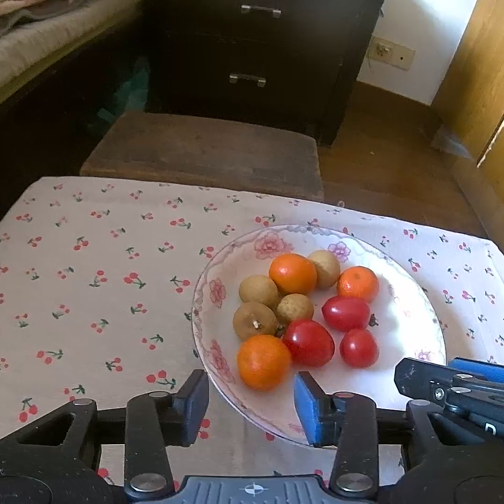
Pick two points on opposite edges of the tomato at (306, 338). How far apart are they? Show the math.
Real size ≈ 3.4 cm
Edges: (298, 320), (320, 366)
Size in the image = √((320 − 298)² + (366 − 320)²) = 51 px
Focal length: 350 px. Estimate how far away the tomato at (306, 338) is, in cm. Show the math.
Depth = focal length × real size / size in the image = 350 × 3.4 / 51 = 23.3 cm
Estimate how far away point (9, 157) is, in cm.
31.6
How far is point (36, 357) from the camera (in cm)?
20.4
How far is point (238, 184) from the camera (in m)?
0.355
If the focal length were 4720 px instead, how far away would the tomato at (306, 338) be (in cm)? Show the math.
Depth = focal length × real size / size in the image = 4720 × 3.4 / 51 = 314.7 cm
